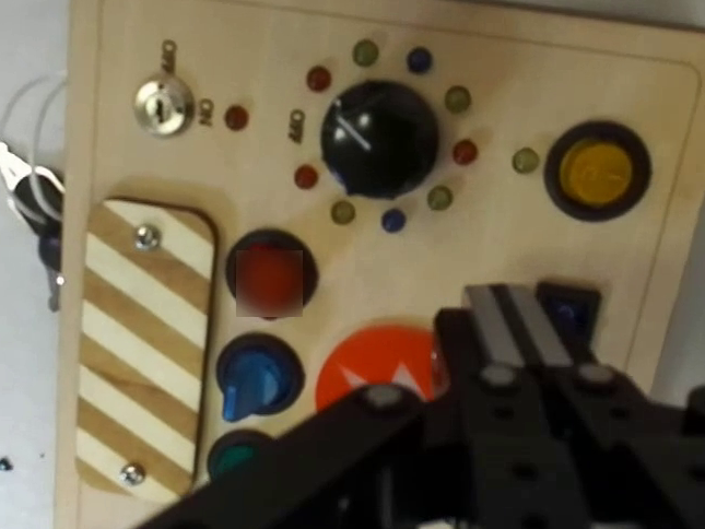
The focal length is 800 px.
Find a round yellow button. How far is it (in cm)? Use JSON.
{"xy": [597, 172], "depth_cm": 17.8}
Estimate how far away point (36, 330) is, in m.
0.244
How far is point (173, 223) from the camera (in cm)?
19.3
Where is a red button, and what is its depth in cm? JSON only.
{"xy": [270, 275], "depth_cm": 19.4}
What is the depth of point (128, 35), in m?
0.184
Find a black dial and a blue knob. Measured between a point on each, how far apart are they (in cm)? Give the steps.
Black dial: pixel (379, 140), depth ≈ 17.4 cm
Blue knob: pixel (259, 377), depth ≈ 20.0 cm
Difference across the image ≈ 6.3 cm
Depth difference = 20.0 − 17.4 = 2.6 cm
Straight-line distance = √(difference across the image² + depth difference²) = √(6.3² + 2.6²) = 6.8 cm
